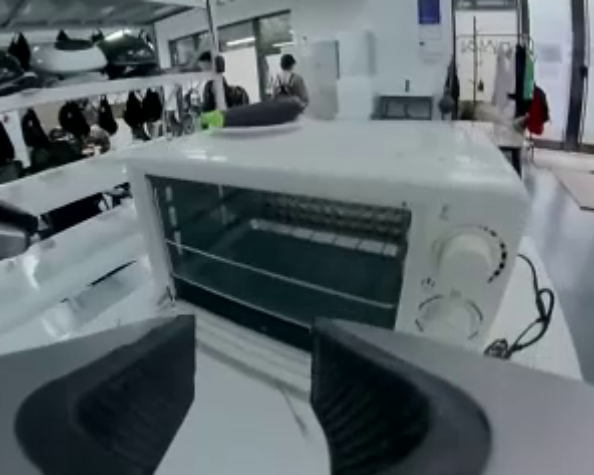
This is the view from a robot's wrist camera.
| the oven near (342, 223) distance from viewpoint (feet) | 1.8 |
| the spot at pixel (494, 117) distance to camera (feet) | 11.2 |
| farther item, the spot at pixel (388, 7) vs the spot at pixel (65, 153) | spot at pixel (388, 7) |
| the spot at pixel (273, 63) z-depth (feet) | 15.0 |
